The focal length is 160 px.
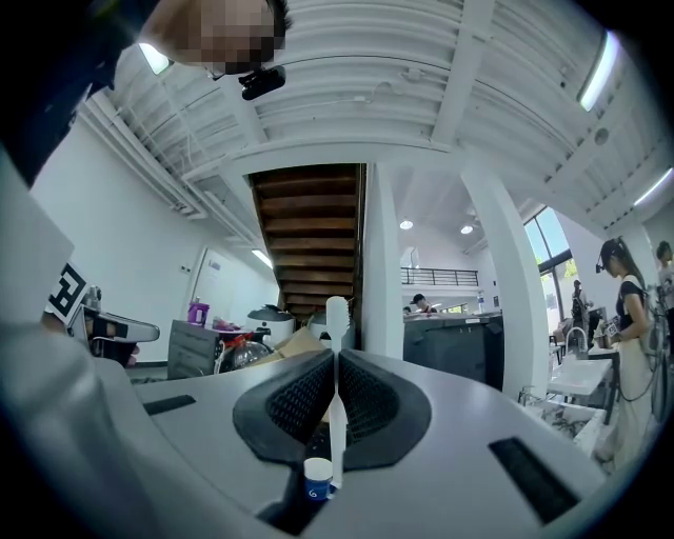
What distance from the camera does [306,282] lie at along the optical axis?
8.360ft

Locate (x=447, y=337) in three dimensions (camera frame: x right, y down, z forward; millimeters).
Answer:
(629, 389, 777)

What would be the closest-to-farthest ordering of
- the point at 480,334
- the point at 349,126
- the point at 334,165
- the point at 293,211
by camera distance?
the point at 480,334
the point at 349,126
the point at 334,165
the point at 293,211

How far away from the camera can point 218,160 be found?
1.122m

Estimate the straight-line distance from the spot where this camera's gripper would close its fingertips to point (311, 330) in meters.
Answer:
1.656

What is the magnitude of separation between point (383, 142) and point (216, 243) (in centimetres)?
304.1

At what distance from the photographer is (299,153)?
1189 mm

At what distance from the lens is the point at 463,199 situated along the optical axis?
2.363m

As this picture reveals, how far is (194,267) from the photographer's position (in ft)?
6.722

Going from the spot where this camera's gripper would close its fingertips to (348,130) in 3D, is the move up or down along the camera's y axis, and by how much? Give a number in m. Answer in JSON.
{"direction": "up", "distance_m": 1.306}

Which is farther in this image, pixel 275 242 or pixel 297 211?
pixel 275 242

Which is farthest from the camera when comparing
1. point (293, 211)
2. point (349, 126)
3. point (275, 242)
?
point (275, 242)

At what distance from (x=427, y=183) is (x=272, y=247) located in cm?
266.5

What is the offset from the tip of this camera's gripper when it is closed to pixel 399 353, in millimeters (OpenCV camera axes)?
(323, 376, 632)

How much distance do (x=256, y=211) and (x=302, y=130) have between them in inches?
41.14

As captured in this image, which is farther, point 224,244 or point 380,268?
point 224,244

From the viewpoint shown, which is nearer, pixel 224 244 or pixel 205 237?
pixel 205 237

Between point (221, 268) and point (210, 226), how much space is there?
2.699 ft

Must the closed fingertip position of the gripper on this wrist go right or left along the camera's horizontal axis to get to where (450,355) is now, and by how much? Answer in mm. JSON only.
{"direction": "right", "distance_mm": 652}

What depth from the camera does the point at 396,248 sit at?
0.951 m

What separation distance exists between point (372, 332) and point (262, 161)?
6.057ft

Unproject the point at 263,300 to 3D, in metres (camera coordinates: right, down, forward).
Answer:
(-2.049, 0.828, 4.082)

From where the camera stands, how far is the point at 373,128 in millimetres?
1118

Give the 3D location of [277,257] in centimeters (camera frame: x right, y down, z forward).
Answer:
(-90.1, -19.3, 225.2)

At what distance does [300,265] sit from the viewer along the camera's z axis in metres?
2.228

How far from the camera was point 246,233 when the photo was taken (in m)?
2.406

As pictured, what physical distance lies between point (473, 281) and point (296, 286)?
505.7cm
